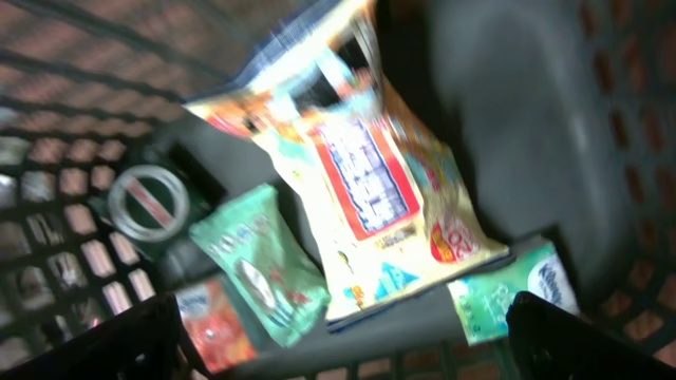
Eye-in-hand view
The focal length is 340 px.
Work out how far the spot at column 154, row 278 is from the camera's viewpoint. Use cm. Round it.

29 centimetres

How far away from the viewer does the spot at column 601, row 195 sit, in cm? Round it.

23 centimetres

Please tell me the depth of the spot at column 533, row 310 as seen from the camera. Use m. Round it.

0.08 metres

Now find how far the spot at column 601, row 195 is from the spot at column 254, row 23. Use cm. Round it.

24 centimetres

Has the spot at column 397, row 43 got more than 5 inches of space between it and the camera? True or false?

True

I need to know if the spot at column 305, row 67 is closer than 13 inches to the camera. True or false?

True

